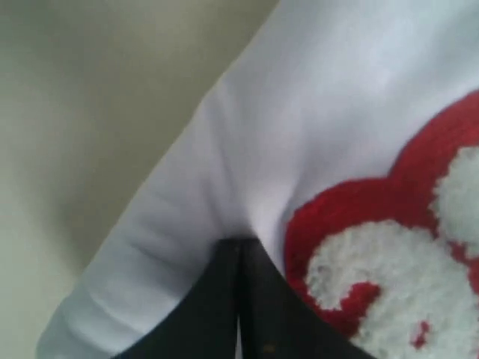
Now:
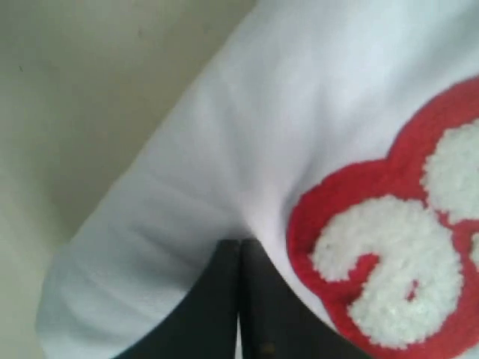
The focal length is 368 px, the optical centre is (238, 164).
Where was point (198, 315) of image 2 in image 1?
on the gripper
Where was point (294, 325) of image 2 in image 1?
on the gripper
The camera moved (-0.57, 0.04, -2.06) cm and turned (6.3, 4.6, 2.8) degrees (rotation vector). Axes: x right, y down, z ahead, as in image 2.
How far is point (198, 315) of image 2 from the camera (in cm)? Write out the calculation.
In image 1: it moves with the camera, so can't triangulate
Estimated depth ≈ 7.5 cm
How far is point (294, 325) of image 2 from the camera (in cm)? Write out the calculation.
In image 1: it moves with the camera, so can't triangulate
Estimated depth ≈ 7.1 cm
